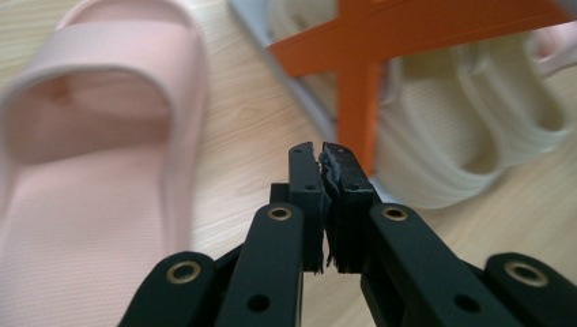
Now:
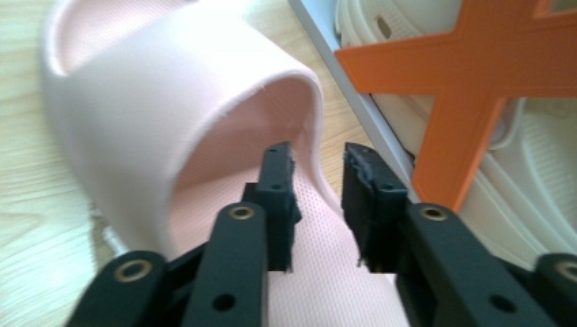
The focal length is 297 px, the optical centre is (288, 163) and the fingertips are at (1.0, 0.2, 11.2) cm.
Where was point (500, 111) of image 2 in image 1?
[378, 73]
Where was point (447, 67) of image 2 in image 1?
[338, 45]
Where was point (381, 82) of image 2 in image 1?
[303, 66]
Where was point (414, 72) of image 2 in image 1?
[320, 53]
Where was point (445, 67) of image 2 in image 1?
[337, 45]
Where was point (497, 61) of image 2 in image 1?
[365, 36]
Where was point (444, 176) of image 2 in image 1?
[355, 132]
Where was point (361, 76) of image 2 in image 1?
[289, 64]
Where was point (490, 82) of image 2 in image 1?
[364, 51]
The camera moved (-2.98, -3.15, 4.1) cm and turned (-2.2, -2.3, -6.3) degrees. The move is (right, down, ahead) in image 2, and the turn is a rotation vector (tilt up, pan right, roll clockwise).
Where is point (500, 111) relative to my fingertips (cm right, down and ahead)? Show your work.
In image 1: (378, 73)
Lens distortion: small
Corrected for the turn = (378, 73) rotated by (2.2, 2.3, 6.3) degrees = (403, 70)
Parallax in x = 403 - 500 = -97 px
Pixels from centre = 403 - 288 = 115 px
Depth = (focal length · move right - pixels from centre · move ahead) / parallax = (297 · (-2.98) - 115 · 4.1) / (-97) = (-885.06 - 471.5) / (-97) = -1356.56 / (-97) = 14.0 cm
Right of the camera = (x - centre x) · depth / focal length = (500 - 288) · 14.0 / 297 = 10.0 cm
Down from the camera = (y - centre y) · depth / focal length = (111 - 163) · 14.0 / 297 = -2.5 cm
Offset = (right, down, depth) - fingertips = (10.0, -2.5, 14.0) - (1.0, 0.2, 11.2) = (9.0, -2.7, 2.8) cm
Between the fingers? no
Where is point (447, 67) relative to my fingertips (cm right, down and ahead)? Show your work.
In image 1: (338, 45)
Lens distortion: small
Corrected for the turn = (338, 45) rotated by (2.2, 2.3, 6.3) degrees = (365, 38)
Parallax in x = 365 - 447 = -82 px
Pixels from centre = 365 - 288 = 77 px
Depth = (focal length · move right - pixels from centre · move ahead) / parallax = (297 · (-2.98) - 77 · 4.1) / (-82) = (-885.06 - 315.7) / (-82) = -1200.76 / (-82) = 14.6 cm
Right of the camera = (x - centre x) · depth / focal length = (447 - 288) · 14.6 / 297 = 7.8 cm
Down from the camera = (y - centre y) · depth / focal length = (67 - 163) · 14.6 / 297 = -4.7 cm
Offset = (right, down, depth) - fingertips = (7.8, -4.7, 14.6) - (1.0, 0.2, 11.2) = (6.8, -4.9, 3.4) cm
Between the fingers? no
